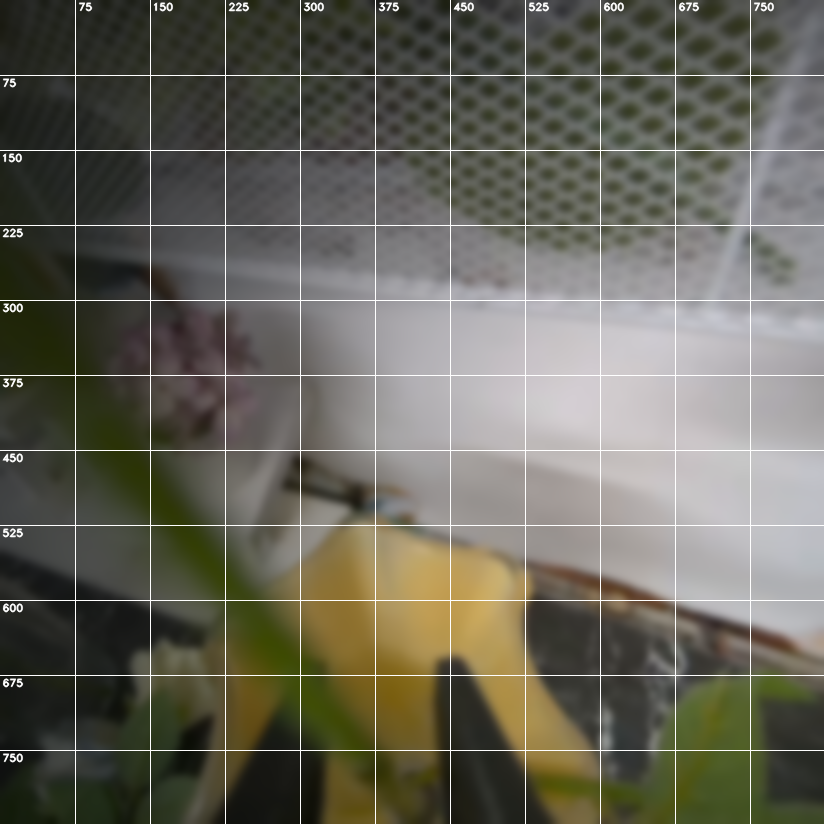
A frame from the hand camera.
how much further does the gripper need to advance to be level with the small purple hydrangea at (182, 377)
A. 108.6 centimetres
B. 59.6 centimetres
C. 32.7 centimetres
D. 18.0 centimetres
D.

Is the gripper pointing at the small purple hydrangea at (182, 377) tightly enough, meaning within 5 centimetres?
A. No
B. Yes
A.

